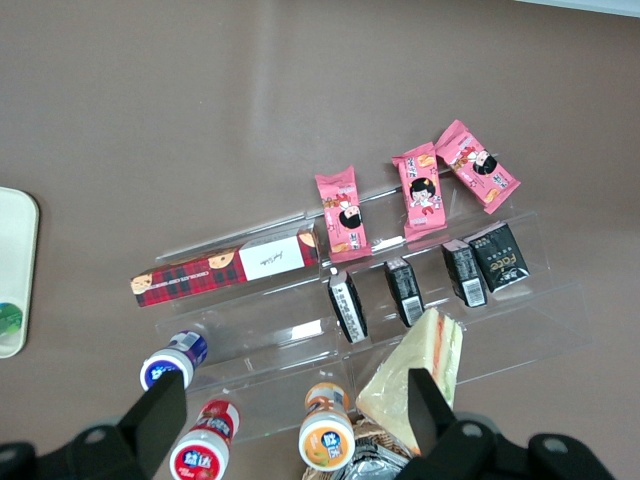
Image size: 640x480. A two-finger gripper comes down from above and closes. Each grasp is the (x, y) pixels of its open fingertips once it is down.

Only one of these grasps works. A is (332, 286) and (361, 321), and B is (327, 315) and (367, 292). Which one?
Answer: B

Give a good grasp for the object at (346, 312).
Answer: [[327, 310], [367, 296]]

